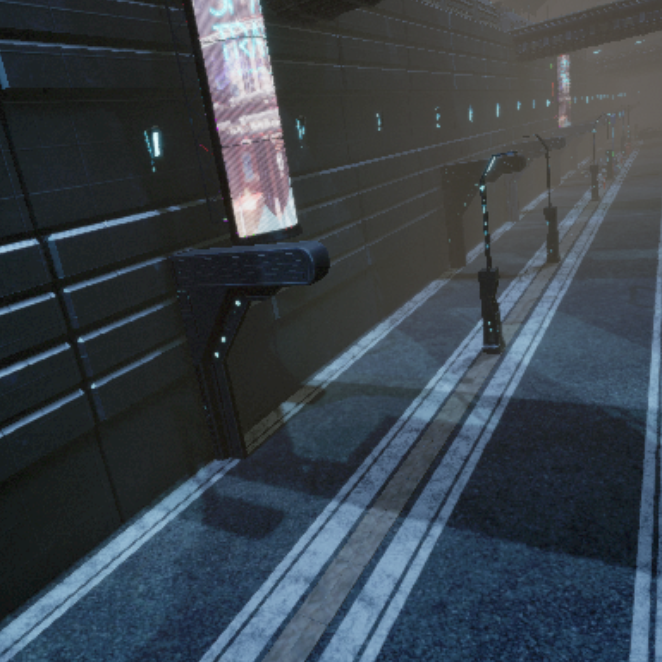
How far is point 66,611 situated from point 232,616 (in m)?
2.95

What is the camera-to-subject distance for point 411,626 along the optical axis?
26.0ft

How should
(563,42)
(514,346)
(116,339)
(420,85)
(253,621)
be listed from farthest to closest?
(563,42)
(420,85)
(514,346)
(116,339)
(253,621)

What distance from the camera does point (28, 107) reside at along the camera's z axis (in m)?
8.92

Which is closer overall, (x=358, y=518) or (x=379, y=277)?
(x=358, y=518)

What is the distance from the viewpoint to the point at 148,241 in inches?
435

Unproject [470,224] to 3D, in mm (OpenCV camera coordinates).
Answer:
(7587, -5947, 31005)

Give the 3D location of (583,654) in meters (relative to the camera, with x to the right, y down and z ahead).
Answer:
(3.11, 4.01, 7.25)

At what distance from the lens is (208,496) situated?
11.6 m

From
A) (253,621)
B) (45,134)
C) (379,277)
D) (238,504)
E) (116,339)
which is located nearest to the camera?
(253,621)

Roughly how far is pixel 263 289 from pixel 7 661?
7322 mm

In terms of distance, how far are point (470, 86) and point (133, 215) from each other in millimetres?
24646

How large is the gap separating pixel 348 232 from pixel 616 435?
10061 mm

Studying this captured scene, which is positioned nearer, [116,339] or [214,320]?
[116,339]

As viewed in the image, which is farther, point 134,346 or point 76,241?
point 134,346

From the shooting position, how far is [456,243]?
27116 millimetres

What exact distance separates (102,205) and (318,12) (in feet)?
29.0

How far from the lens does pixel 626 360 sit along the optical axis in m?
15.0

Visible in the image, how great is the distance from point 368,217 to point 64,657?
1571 centimetres

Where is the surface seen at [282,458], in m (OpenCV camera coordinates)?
(-1.15, 2.90, 12.67)

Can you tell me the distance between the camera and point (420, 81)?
23.7m

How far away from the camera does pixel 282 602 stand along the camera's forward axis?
8.61m

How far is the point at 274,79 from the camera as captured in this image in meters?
14.6
